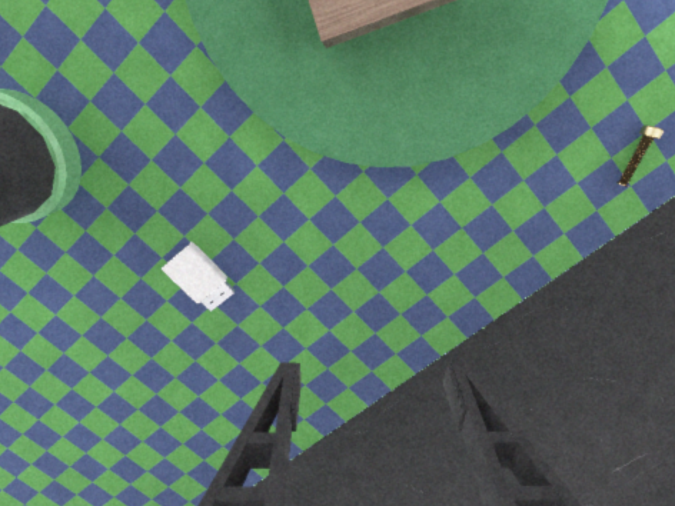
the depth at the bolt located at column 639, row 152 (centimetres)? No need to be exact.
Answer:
28
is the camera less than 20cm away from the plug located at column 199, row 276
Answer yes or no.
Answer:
No
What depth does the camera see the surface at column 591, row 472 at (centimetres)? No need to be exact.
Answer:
46
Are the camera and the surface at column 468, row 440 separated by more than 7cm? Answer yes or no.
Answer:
Yes
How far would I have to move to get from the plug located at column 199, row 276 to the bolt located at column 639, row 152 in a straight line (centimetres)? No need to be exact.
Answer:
32
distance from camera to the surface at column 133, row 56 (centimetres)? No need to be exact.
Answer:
27
